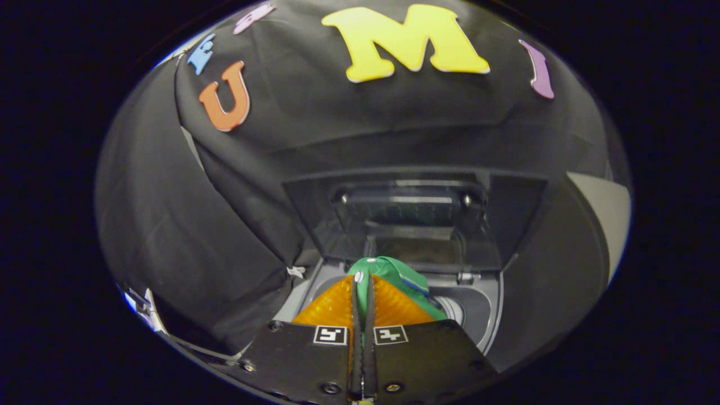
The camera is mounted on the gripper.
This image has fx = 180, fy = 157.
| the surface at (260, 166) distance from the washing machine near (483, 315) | 806 mm. |
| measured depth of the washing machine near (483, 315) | 174 mm. |
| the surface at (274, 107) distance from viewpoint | 416 mm. |
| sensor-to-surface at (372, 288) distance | 116 mm. |
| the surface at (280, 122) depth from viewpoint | 455 mm. |
